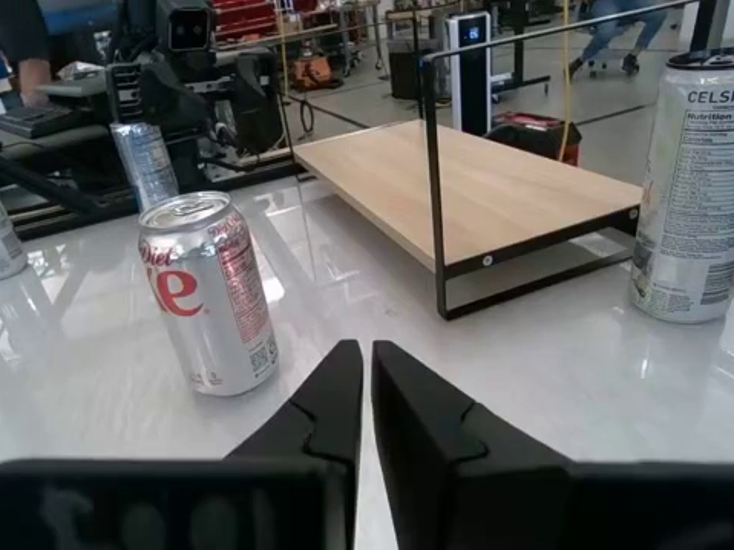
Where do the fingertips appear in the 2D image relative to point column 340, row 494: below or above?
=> Above.
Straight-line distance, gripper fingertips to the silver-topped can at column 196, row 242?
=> Approximately 18.6 cm.
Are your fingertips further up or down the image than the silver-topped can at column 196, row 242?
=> Down.
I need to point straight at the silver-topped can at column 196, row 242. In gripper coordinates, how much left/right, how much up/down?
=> 7.9 cm to the left, 2.3 cm down.
